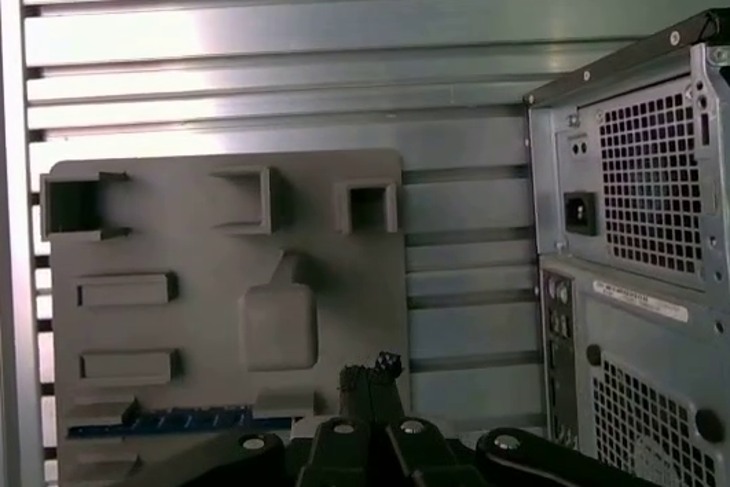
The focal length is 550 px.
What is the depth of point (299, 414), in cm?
31.1
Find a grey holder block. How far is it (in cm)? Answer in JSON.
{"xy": [365, 202], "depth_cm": 32.9}
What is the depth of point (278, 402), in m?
0.322
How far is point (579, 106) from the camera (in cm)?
30.4
